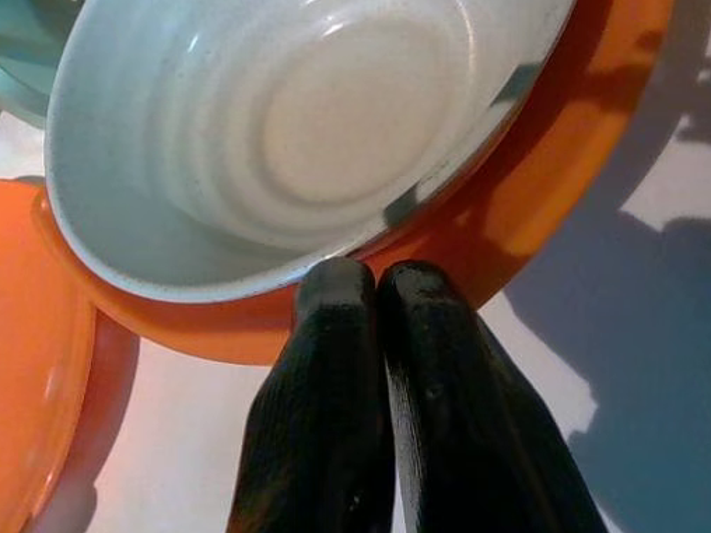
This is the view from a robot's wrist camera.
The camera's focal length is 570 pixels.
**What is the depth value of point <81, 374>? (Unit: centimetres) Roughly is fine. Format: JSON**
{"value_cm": 21}

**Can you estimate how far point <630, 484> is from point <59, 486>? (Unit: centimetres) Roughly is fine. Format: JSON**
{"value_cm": 20}

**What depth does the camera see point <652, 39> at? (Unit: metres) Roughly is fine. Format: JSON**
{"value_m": 0.11}

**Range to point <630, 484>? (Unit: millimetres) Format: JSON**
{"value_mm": 130}

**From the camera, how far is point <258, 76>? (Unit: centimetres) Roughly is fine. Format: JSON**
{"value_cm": 19}

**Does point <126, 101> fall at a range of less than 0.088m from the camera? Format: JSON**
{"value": false}

